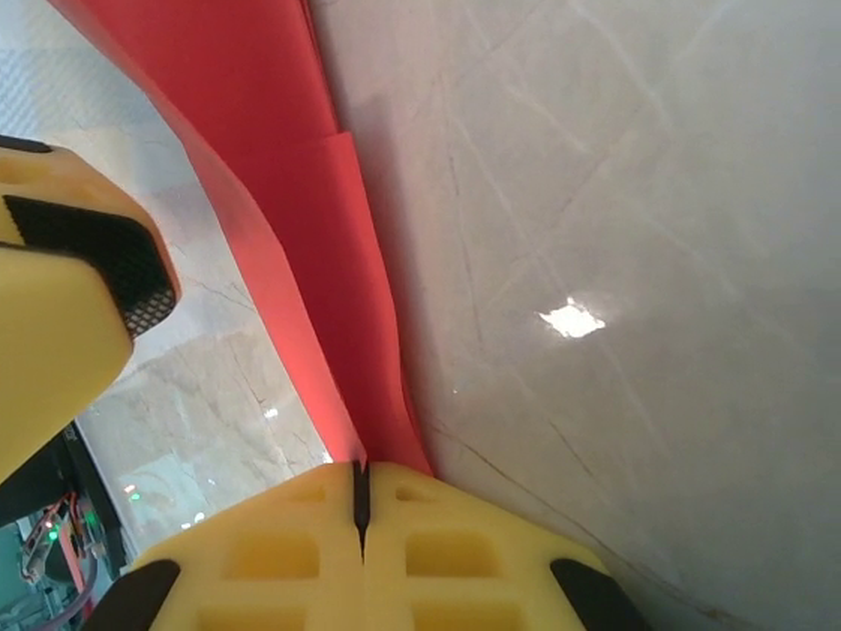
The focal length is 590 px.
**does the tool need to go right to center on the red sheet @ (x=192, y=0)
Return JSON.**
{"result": false}

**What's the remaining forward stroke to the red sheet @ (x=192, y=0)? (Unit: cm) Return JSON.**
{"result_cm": 2.2}

